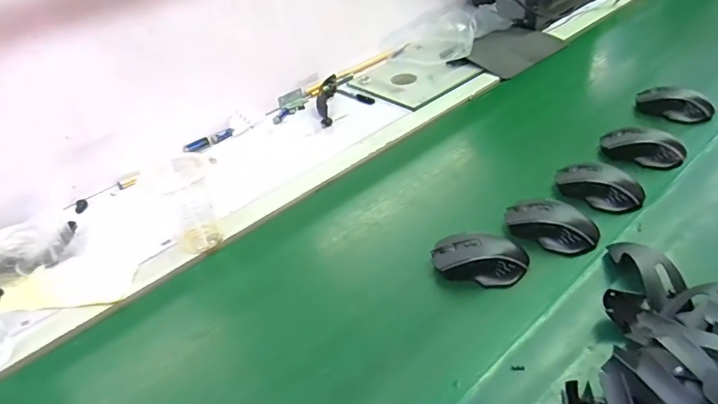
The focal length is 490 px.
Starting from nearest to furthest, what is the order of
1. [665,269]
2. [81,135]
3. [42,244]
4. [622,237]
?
[665,269] → [622,237] → [42,244] → [81,135]

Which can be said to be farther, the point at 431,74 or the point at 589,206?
the point at 431,74

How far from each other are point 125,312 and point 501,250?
50.4 centimetres

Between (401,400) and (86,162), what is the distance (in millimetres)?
678

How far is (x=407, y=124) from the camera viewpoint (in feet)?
3.077

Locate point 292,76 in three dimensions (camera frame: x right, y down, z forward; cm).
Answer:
(-13.8, -26.2, 103.2)

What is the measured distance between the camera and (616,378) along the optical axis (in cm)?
41.6

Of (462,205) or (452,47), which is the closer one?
(462,205)

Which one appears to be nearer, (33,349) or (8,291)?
(33,349)

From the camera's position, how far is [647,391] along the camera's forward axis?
41.3 cm

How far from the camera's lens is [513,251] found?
1.992 ft

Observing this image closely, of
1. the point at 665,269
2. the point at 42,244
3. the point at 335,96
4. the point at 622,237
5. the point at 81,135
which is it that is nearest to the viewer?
the point at 665,269

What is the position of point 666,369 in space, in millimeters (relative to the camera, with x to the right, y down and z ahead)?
(257, 140, 413)

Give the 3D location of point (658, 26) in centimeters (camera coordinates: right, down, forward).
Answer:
(78.9, -46.2, 129.9)

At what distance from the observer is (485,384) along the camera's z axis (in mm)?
504

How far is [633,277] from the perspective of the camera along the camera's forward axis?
549mm

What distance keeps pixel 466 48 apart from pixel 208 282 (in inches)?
29.15

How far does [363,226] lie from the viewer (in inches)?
28.69

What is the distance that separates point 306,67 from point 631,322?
775 mm

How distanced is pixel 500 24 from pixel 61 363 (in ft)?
3.788

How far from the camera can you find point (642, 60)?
135.3 cm

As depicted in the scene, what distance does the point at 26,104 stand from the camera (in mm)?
763

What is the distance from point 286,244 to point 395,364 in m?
0.265
